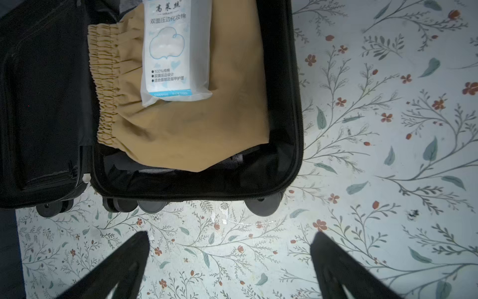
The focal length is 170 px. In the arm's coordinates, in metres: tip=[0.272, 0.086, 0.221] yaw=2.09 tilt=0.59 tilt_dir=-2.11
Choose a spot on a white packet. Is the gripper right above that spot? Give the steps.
White packet: pixel (175, 51)
Spot straight below the gripper: (256, 196)
Gap right in the image ≈ -0.094 m
Gap up in the image ≈ 0.162 m
Image right, in the arm's axes = (cos(yaw), sin(yaw)) = (cos(2.09), sin(2.09)) = (-0.496, 0.868)
Image up, in the arm's axes = (-sin(yaw), cos(yaw)) = (-0.868, -0.496)
Move = gap right × image right + gap up × image up = -0.094 × (-0.496, 0.868) + 0.162 × (-0.868, -0.496) = (-0.094, -0.162) m
Goal = tip + move = (0.272, 0.086) + (-0.094, -0.162) = (0.178, -0.076) m
Distance to move = √((-0.094)² + (-0.162)²) = 0.187 m
Lined up (within 0.02 m)? 0.187 ≥ 0.02, so no
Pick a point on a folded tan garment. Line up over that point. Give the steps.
Folded tan garment: pixel (193, 124)
Spot straight below the gripper: (256, 196)
Gap right in the image ≈ -0.079 m
Gap up in the image ≈ 0.081 m
Image right, in the arm's axes = (cos(yaw), sin(yaw)) = (cos(2.09), sin(2.09)) = (-0.496, 0.868)
Image up, in the arm's axes = (-sin(yaw), cos(yaw)) = (-0.868, -0.496)
Move = gap right × image right + gap up × image up = -0.079 × (-0.496, 0.868) + 0.081 × (-0.868, -0.496) = (-0.031, -0.109) m
Goal = tip + move = (0.272, 0.086) + (-0.031, -0.109) = (0.241, -0.023) m
Distance to move = √((-0.031)² + (-0.109)²) = 0.113 m
Lined up before moving (within 0.02 m)? 0.113 ≥ 0.02, so no
